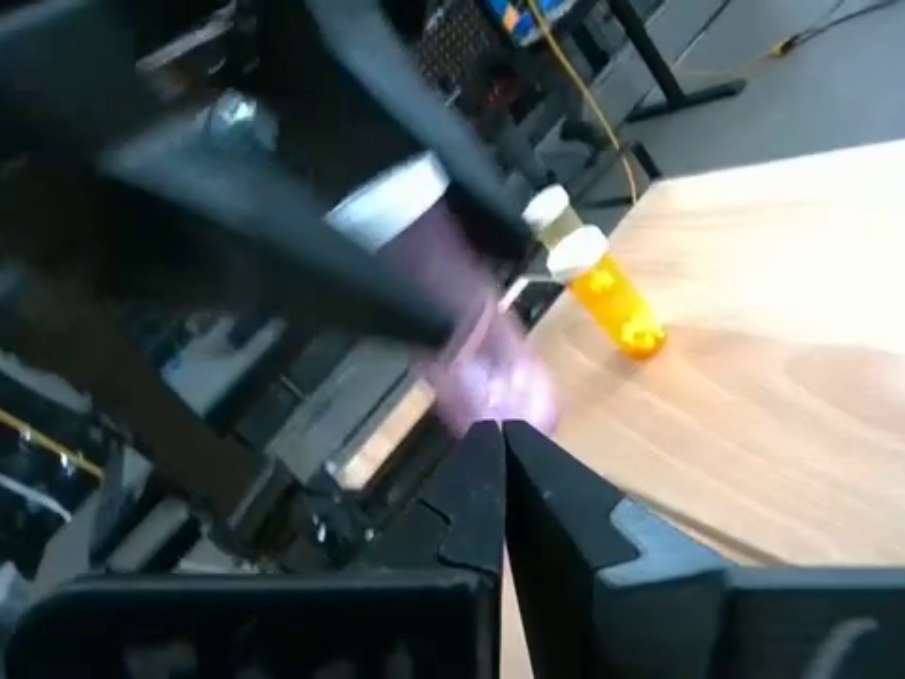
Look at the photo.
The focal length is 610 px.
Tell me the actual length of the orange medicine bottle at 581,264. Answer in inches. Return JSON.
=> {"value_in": 2.5}
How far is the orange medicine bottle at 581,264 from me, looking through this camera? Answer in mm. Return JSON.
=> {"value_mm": 261}
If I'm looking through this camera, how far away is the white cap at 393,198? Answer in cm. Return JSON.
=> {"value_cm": 12.7}
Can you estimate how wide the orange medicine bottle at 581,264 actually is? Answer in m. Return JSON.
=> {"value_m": 0.022}
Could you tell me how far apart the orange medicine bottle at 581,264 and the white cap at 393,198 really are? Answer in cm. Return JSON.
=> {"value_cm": 15.0}
